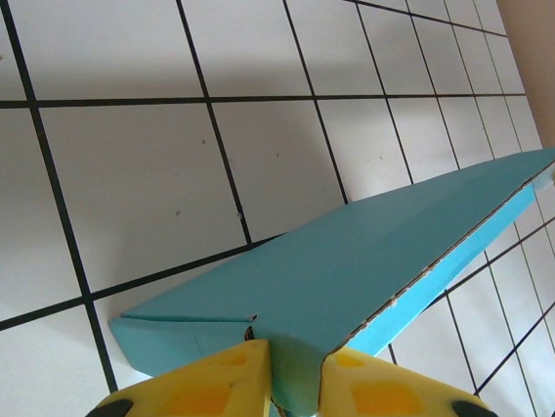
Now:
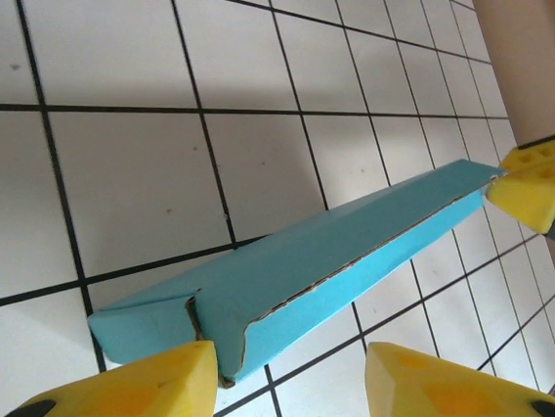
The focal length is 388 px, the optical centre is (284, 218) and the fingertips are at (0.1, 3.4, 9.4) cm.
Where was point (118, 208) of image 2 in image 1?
[123, 213]
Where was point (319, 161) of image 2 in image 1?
[335, 149]
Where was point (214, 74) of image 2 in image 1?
[220, 56]
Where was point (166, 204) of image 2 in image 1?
[174, 206]
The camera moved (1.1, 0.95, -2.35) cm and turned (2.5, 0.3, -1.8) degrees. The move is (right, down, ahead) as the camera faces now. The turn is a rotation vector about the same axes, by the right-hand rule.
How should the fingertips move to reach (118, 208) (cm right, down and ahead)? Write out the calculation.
In image 1: (123, 213)
Lens distortion: small
Without the rotation = (123, 213) rotated by (-2.5, -0.3, 1.8) degrees = (121, 225)
Parallax in y = 225 − 208 = 17 px
Pixels from centre = 225 − 218 = 7 px
Depth = (focal length × move down − pixels from centre × move ahead) / parallax = (388 × 0.95 − 7 × (-2.35)) / 17 = (368.6 − (-16.45)) / 17 = 385.05 / 17 = 22.7 cm
Right of the camera = (x − centre x) × depth / focal length = (118 − 284) × 22.7 / 388 = -9.7 cm
Down from the camera = (y − centre y) × depth / focal length = (208 − 218) × 22.7 / 388 = -0.6 cm
From the fingertips = (right, down, depth) − fingertips = (-9.7, -0.6, 22.7) − (0.1, 3.4, 9.4) = (-9.8, -4.0, 13.3) cm
Between the fingers? no
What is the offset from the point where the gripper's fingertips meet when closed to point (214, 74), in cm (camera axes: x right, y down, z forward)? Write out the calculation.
In image 1: (220, 56)
Lens distortion: small
Without the rotation = (220, 56) rotated by (-2.5, -0.3, 1.8) degrees = (224, 73)
Parallax in x = 224 − 214 = 10 px
Pixels from centre = 224 − 284 = -60 px
Depth = (focal length × move right − pixels from centre × move ahead) / parallax = (388 × 1.1 − (-60) × (-2.35)) / 10 = (426.8 − 141) / 10 = 285.8 / 10 = 28.6 cm
Right of the camera = (x − centre x) × depth / focal length = (214 − 284) × 28.6 / 388 = -5.2 cm
Down from the camera = (y − centre y) × depth / focal length = (74 − 218) × 28.6 / 388 = -10.6 cm
From the fingertips = (right, down, depth) − fingertips = (-5.2, -10.6, 28.6) − (0.1, 3.4, 9.4) = (-5.3, -14.0, 19.2) cm
Between the fingers? no
